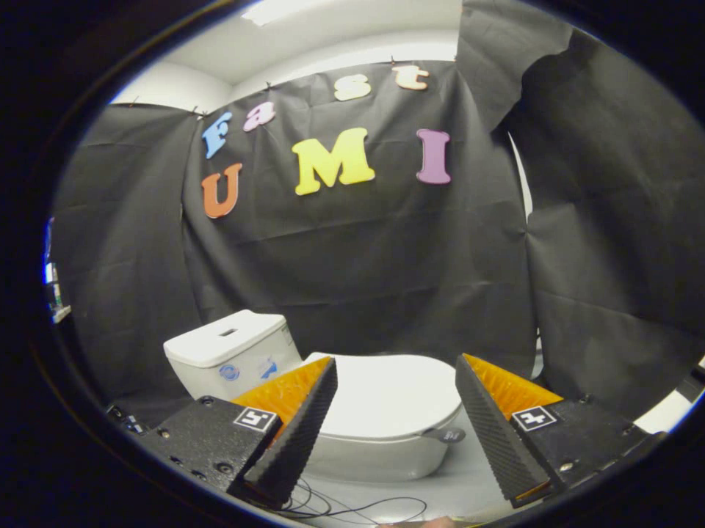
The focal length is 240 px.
How far is pixel [233, 329] from where the picture was taken?
Answer:
Roughly 62.5 cm.
In this picture, how far from the camera is pixel [477, 225]?
Answer:
Roughly 92.1 cm.
Would you say the white tank @ [228, 353] or pixel [536, 174] is farther from the camera?
Answer:
Pixel [536, 174].
